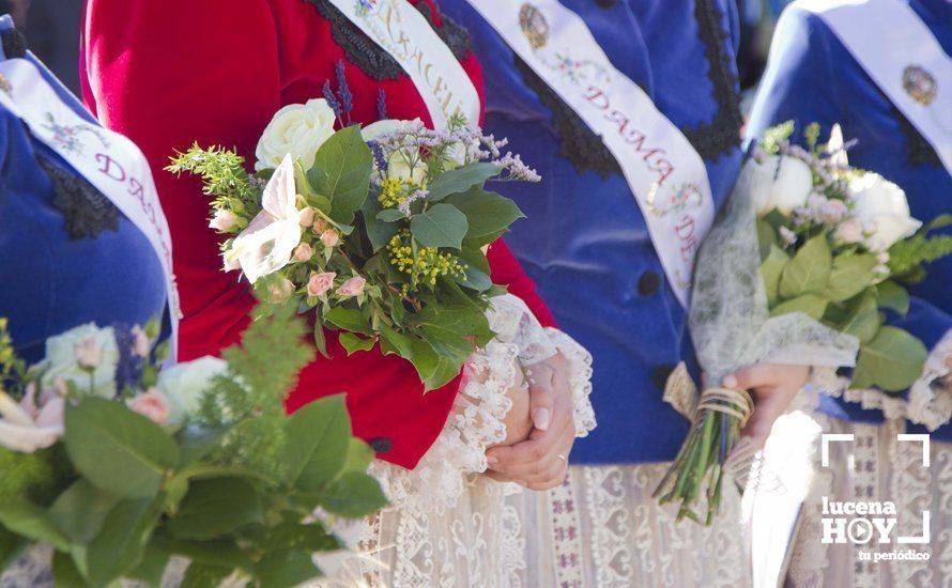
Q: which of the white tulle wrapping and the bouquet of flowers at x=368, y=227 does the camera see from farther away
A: the white tulle wrapping
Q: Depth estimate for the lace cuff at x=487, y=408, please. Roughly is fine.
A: approx. 6 ft
